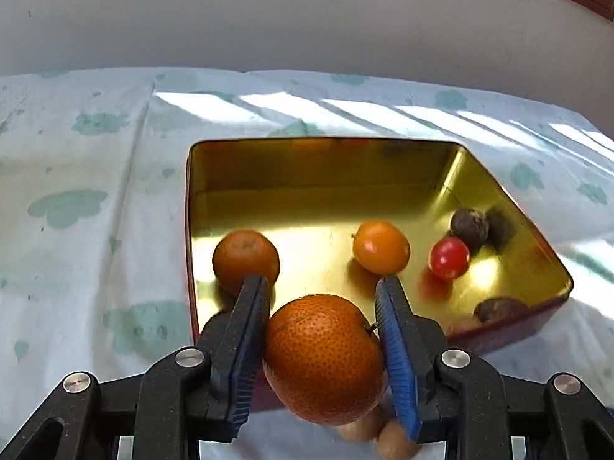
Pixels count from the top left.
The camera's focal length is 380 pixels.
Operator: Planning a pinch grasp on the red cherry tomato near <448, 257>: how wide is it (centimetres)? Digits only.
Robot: 3.1
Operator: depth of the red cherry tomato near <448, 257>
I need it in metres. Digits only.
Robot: 0.250
